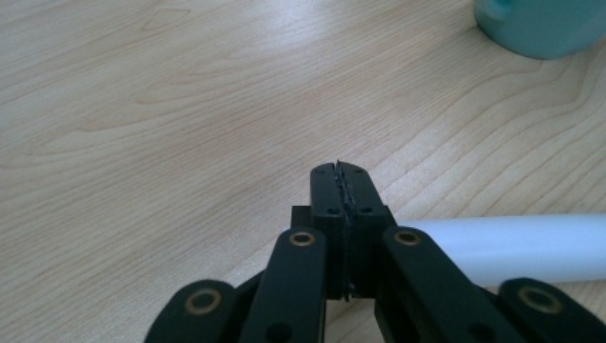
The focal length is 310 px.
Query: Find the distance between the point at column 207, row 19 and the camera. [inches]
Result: The depth is 7.5 in.
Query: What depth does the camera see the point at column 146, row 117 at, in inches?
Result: It's about 6.1 in away.
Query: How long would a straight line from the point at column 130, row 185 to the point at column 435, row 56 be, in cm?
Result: roughly 17.4 cm
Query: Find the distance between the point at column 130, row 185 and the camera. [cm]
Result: I'd say 13.8 cm.
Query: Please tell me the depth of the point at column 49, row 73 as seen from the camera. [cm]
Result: I'd estimate 16.8 cm.
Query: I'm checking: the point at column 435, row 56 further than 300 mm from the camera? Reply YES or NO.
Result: NO
